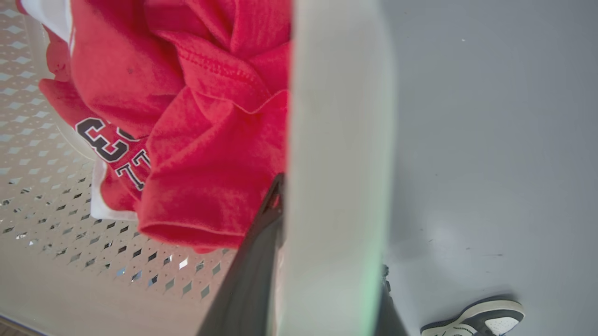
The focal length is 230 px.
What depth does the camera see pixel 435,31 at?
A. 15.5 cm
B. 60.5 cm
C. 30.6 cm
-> C
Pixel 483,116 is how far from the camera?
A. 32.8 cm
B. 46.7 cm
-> A
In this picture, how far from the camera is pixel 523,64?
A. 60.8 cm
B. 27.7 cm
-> B
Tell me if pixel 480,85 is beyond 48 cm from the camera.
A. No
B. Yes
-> A
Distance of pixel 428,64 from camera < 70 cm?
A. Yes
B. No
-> A
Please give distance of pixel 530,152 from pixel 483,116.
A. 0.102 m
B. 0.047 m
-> A
